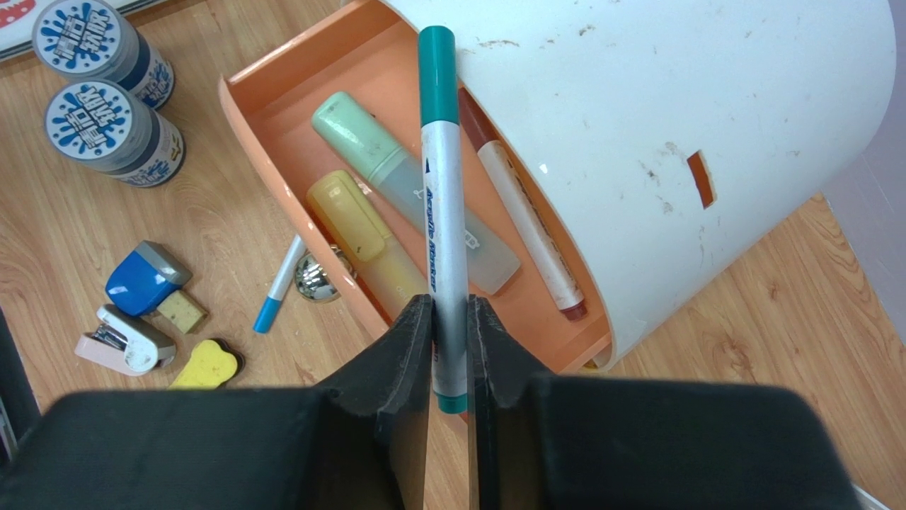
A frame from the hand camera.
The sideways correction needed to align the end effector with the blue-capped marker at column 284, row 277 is 14 cm to the left.
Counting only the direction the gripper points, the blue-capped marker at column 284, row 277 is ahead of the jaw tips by 15 cm.
